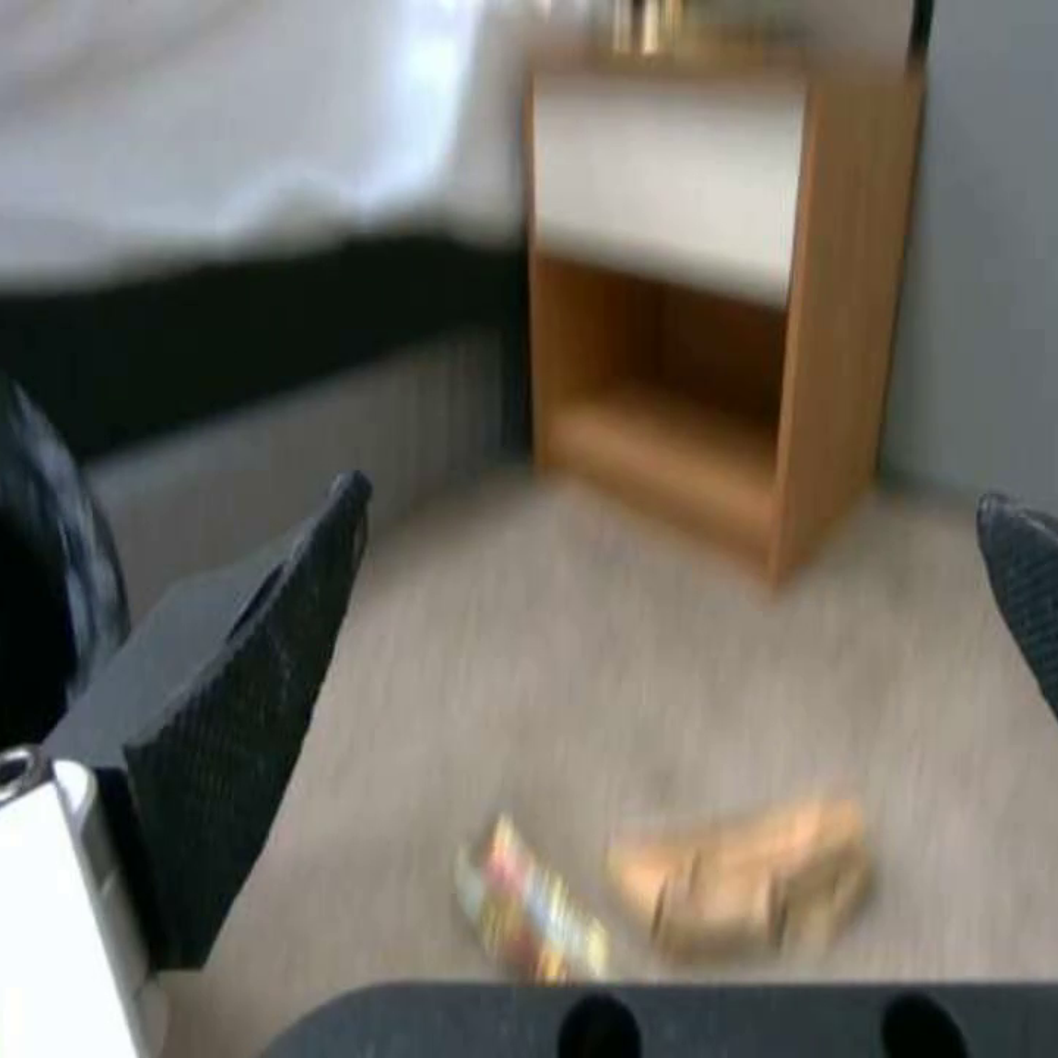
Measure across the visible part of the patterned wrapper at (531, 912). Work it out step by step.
Actual span ≈ 6.7 cm
Edges: (488, 951), (563, 885)
Apparent span = √((563 - 488)² + (951 - 885)²) = 100 px
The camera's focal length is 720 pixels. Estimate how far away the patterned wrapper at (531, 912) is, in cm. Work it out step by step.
Distance from the camera = focal length × actual span / apparent span = 720 × 6.7 / 100 = 48.2 cm
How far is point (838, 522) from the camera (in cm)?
96.0
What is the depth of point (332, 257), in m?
0.775
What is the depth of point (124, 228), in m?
0.593
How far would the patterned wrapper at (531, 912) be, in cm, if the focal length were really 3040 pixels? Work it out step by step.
Distance from the camera = focal length × actual span / apparent span = 3040 × 6.7 / 100 = 203.7 cm
